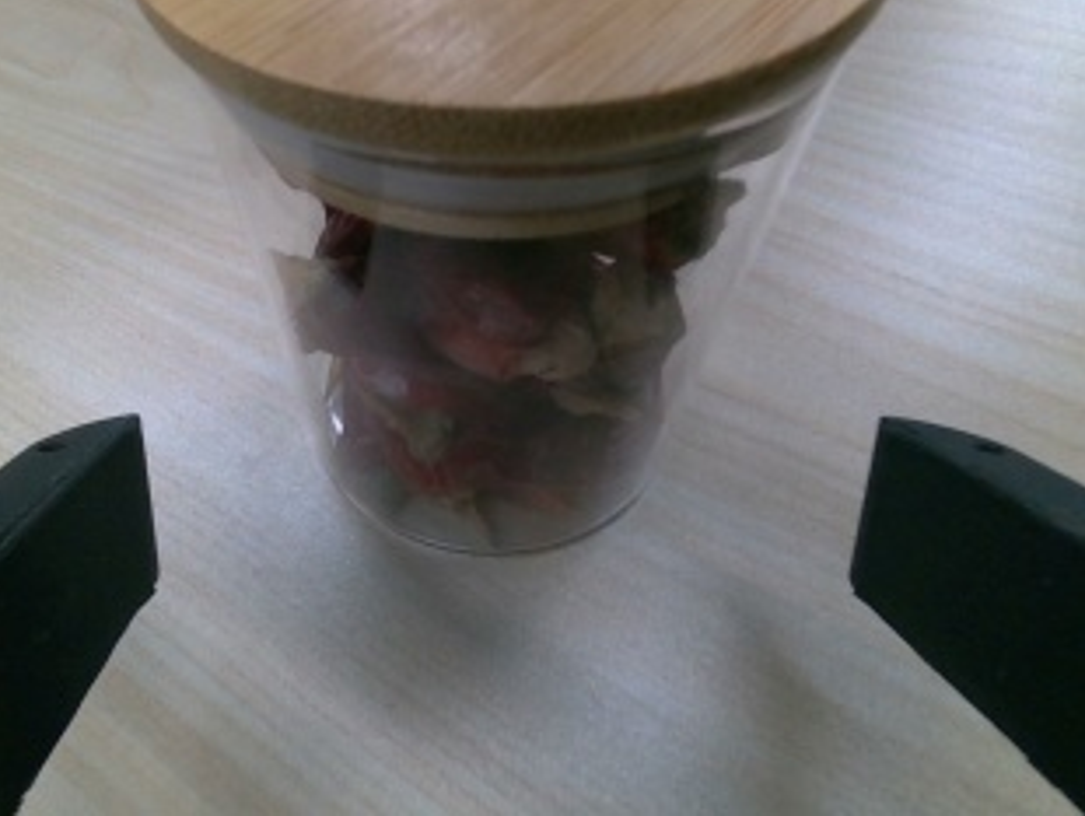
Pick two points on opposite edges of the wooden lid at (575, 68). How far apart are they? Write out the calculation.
Physical size ≈ 4.6 cm
Endpoints: (197, 68), (824, 68)
Apparent size = 824 - 197 = 627 px
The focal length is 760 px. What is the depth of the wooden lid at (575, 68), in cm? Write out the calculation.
Depth = focal length × physical size / apparent size = 760 × 4.6 / 627 = 5.6 cm
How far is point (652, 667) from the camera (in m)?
0.11
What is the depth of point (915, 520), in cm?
8.1
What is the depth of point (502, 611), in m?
0.12
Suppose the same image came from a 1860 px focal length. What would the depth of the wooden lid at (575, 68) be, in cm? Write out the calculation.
Depth = focal length × physical size / apparent size = 1860 × 4.6 / 627 = 13.6 cm
